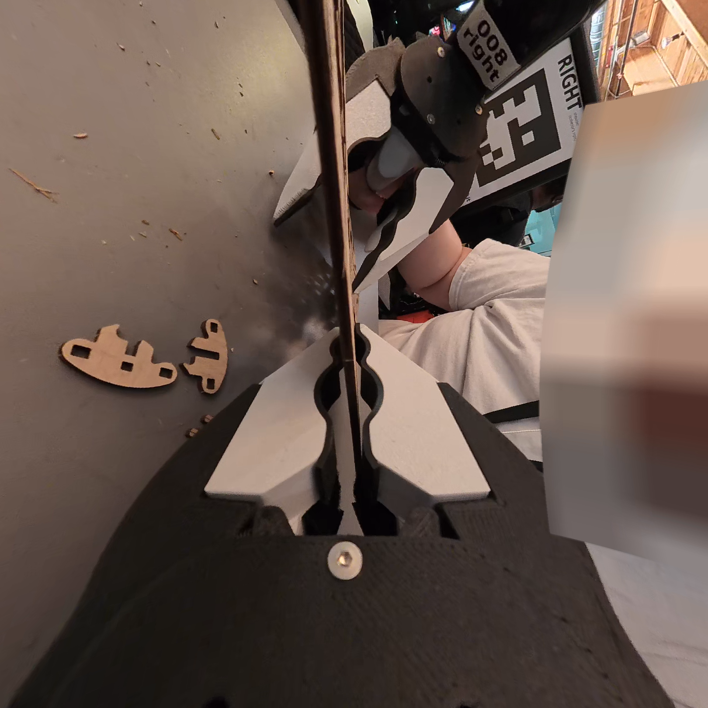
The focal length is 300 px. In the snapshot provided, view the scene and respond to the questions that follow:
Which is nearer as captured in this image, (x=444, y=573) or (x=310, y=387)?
(x=444, y=573)

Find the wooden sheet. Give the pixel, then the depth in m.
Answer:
(329, 160), 0.063 m

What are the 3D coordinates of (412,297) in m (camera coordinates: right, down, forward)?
(0.308, -0.302, 1.576)

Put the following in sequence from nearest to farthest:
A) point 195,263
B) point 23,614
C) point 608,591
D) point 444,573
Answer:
point 444,573
point 23,614
point 195,263
point 608,591

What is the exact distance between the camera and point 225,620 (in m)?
0.04

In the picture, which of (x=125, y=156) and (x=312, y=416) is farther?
(x=125, y=156)

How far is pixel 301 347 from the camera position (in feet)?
0.58

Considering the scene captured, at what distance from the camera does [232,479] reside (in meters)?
0.07

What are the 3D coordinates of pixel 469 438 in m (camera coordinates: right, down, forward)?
(0.030, 0.022, 0.076)

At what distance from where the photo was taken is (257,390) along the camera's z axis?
0.09 meters

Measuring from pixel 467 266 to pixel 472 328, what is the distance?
0.355 feet

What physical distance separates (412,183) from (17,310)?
19.3cm

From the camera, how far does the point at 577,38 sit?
525 mm

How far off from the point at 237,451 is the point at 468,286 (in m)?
0.41

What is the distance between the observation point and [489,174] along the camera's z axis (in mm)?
641

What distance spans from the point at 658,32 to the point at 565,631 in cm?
759.7

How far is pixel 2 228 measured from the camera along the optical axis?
0.254 feet

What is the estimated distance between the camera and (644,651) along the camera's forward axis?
0.559 ft
